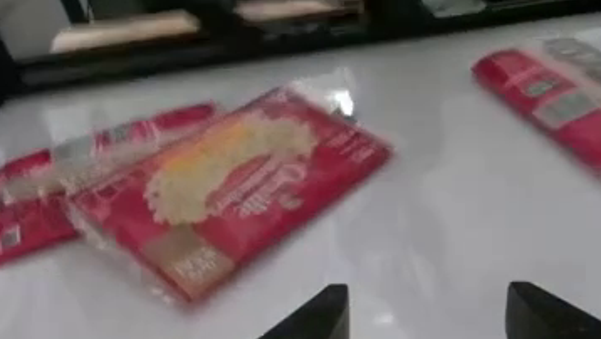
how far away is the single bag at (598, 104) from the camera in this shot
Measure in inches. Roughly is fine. 13
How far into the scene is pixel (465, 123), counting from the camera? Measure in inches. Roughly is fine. 14
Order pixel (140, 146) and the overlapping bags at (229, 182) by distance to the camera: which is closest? overlapping bags at (229, 182)
